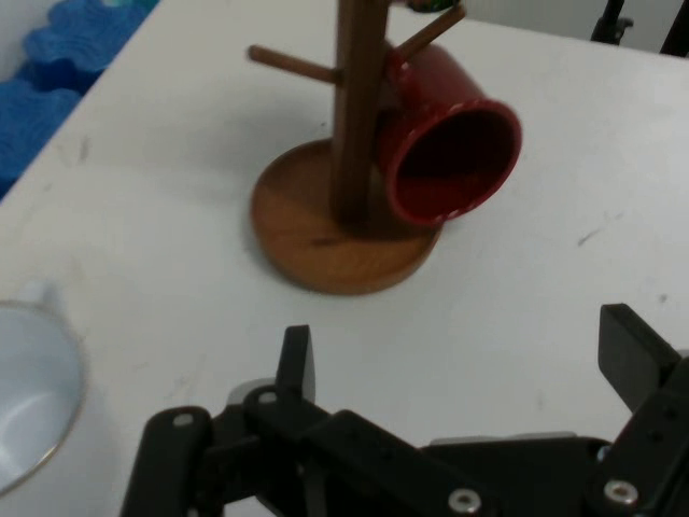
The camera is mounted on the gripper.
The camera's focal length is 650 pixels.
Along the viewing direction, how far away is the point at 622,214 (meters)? 0.520 m
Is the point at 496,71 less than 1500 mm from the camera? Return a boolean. True
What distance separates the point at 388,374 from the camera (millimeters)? 425 mm
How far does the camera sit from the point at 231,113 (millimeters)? 571 mm
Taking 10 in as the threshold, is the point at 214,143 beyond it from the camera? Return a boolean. True
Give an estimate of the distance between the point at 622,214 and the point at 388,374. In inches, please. 9.5 in
